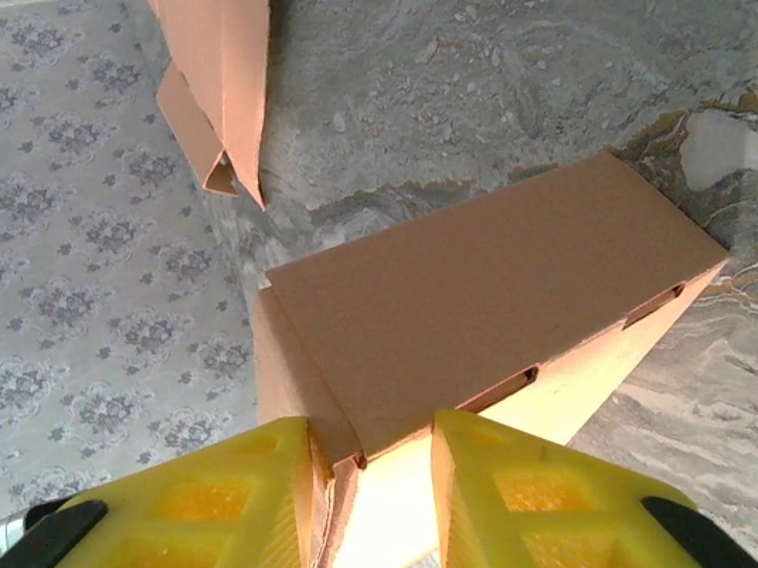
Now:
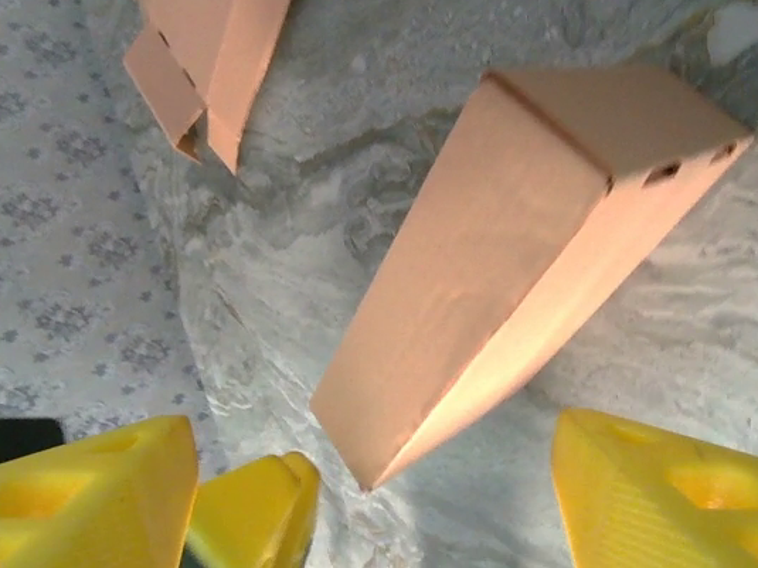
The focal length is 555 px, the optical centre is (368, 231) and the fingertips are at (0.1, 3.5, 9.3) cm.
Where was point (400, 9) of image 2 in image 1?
[364, 68]
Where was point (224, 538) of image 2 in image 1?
out of view
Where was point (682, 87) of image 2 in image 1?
[655, 206]
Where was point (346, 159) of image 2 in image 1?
[345, 216]
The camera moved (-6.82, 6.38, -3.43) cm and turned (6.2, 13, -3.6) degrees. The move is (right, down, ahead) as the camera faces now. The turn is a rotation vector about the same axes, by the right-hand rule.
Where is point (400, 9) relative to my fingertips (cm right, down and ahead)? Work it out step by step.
Same point in image 1: (364, 68)
Lens distortion: small
With the camera's turn undone = (364, 68) rotated by (-6.2, -13, 3.6) degrees = (246, 124)
Parallax in x = 246 - 400 = -154 px
Pixels from centre = 246 - 368 = -122 px
Depth = (focal length · move right - pixels from centre · move ahead) / parallax = (555 · (-6.82) - (-122) · (-3.43)) / (-154) = (-3785.1 - 418.46) / (-154) = -4203.56 / (-154) = 27.3 cm
Right of the camera = (x - centre x) · depth / focal length = (400 - 368) · 27.3 / 555 = 1.6 cm
Down from the camera = (y - centre y) · depth / focal length = (9 - 231) · 27.3 / 555 = -10.9 cm
Offset = (right, down, depth) - fingertips = (1.6, -10.9, 27.3) - (0.1, 3.5, 9.3) = (1.5, -14.4, 18.0) cm
Between the fingers? no
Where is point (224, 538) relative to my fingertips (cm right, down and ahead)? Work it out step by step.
Same point in image 1: out of view, so can't triangulate
Depth ≈ 15.7 cm
Right of the camera = (x - centre x) · depth / focal length = (224 - 368) · 15.7 / 555 = -4.1 cm
Down from the camera = (y - centre y) · depth / focal length = (538 - 231) · 15.7 / 555 = 8.7 cm
Offset = (right, down, depth) - fingertips = (-4.1, 8.7, 15.7) - (0.1, 3.5, 9.3) = (-4.2, 5.2, 6.4) cm
Between the fingers? no
